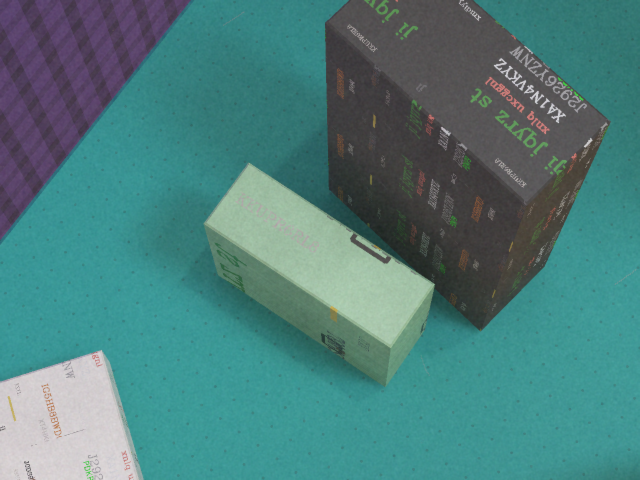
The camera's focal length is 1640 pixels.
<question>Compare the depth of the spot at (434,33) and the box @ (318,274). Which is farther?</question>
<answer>box @ (318,274)</answer>
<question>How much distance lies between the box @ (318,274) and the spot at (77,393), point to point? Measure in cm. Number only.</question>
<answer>11.1</answer>
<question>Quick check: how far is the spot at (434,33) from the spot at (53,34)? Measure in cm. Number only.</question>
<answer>94.2</answer>
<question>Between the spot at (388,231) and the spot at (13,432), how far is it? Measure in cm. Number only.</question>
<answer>16.6</answer>
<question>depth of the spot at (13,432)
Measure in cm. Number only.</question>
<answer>62.6</answer>
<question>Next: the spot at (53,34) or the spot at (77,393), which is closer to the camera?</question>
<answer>spot at (77,393)</answer>
